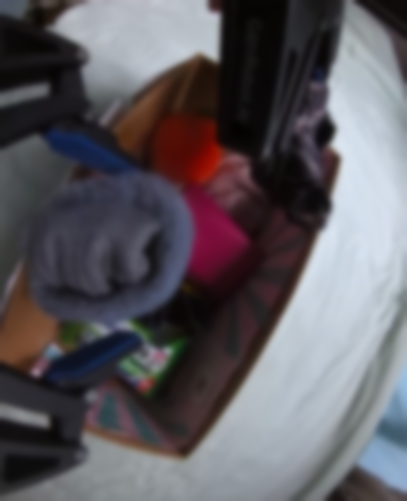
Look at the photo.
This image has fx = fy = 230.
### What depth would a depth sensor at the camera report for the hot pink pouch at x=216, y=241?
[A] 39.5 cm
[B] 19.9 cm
[B]

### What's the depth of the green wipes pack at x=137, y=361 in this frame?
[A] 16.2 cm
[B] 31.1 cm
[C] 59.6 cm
[A]

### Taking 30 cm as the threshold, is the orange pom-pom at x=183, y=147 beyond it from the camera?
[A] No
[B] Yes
[A]

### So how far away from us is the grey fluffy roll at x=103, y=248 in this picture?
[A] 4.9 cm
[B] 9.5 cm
[B]

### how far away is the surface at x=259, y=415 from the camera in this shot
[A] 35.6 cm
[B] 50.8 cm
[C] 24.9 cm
[C]

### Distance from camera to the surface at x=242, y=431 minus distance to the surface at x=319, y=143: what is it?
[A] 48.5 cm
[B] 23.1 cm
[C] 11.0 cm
[C]

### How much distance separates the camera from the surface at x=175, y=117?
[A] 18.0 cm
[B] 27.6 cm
[A]

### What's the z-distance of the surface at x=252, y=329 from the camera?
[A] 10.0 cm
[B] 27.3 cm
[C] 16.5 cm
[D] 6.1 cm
[C]

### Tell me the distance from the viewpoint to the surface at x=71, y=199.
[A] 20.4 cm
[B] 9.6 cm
[B]

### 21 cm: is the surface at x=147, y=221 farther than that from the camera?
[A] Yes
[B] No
[B]

